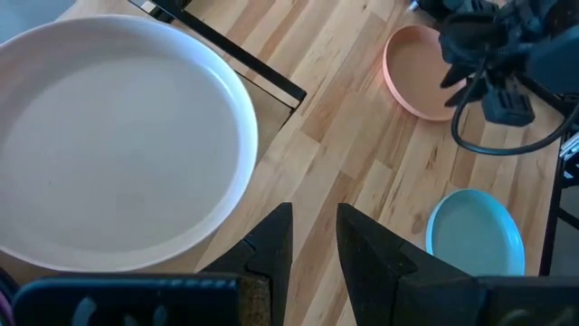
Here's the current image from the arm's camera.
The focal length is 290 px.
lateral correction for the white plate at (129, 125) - left
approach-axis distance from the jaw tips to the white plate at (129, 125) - 0.127 m
